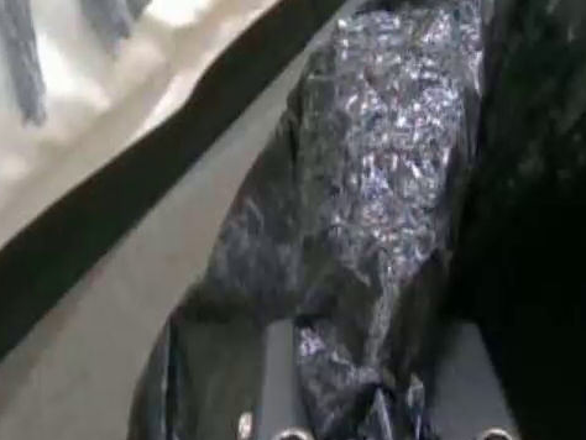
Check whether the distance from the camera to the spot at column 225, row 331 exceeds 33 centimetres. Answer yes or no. no
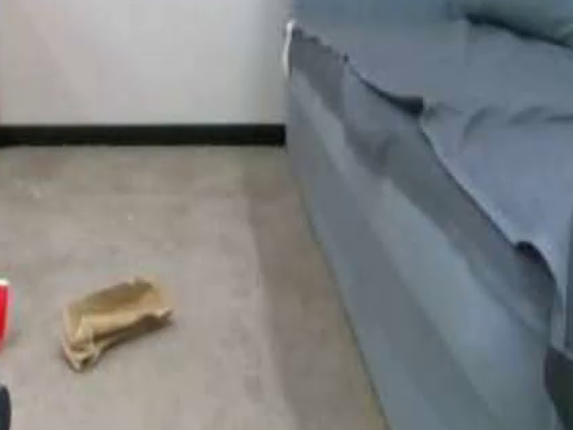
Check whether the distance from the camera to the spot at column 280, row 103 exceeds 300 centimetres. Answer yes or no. no
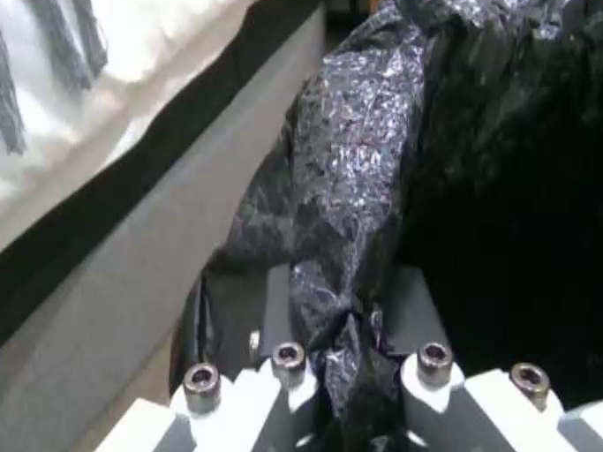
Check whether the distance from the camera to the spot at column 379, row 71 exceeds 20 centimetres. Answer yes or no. no
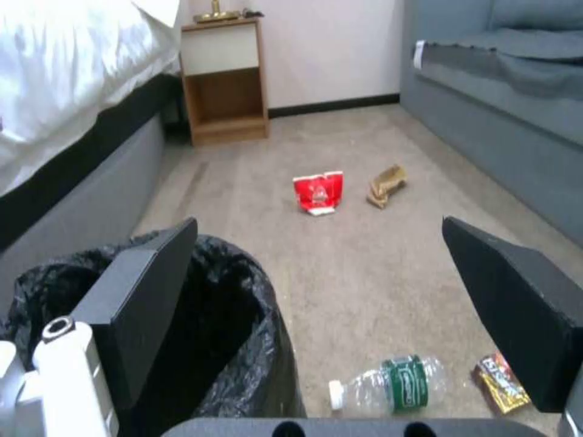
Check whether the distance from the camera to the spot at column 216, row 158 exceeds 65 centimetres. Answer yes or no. yes
